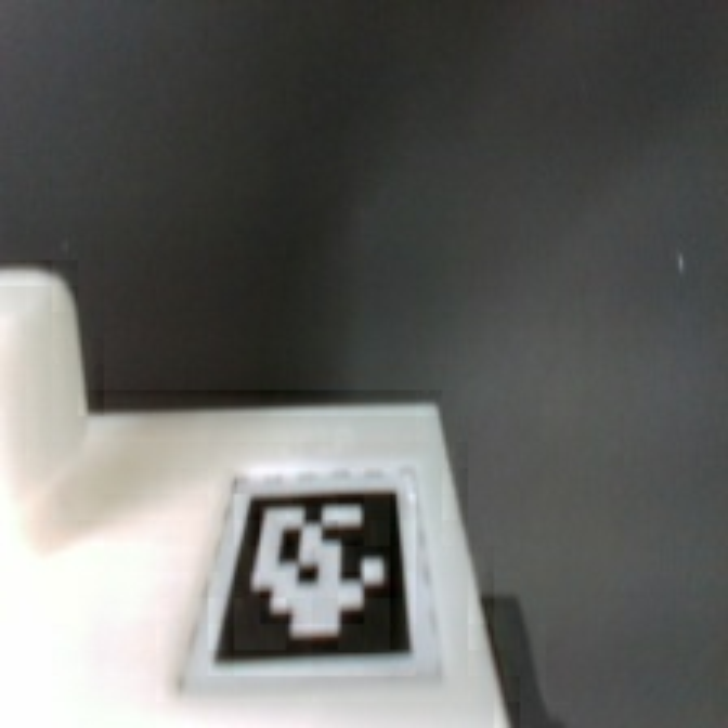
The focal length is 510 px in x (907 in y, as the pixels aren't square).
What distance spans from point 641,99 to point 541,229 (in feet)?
0.093

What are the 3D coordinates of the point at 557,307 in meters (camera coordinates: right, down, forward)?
(0.048, -0.007, 0.132)

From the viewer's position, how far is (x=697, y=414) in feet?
0.469

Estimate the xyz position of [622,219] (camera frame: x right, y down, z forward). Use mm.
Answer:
(63, -19, 128)

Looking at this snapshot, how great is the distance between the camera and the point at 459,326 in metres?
0.130

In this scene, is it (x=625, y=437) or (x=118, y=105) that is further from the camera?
(x=625, y=437)

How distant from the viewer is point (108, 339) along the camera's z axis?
121mm

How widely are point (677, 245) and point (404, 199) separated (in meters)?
0.071

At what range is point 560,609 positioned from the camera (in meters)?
0.152

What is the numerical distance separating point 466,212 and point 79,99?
0.285ft

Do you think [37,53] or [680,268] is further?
[680,268]

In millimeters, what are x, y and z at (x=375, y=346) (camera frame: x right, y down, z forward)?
(2, -2, 128)

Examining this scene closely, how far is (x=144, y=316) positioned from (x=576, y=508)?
118mm

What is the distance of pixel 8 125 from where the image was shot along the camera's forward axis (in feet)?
0.356

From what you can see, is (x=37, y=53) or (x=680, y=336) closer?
(x=37, y=53)

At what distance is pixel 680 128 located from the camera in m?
0.125

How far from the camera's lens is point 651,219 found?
5.09 inches

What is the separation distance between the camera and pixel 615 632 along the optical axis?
156 mm

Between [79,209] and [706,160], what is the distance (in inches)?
5.85

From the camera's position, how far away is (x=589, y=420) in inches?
5.49

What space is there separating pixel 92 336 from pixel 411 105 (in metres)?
0.080
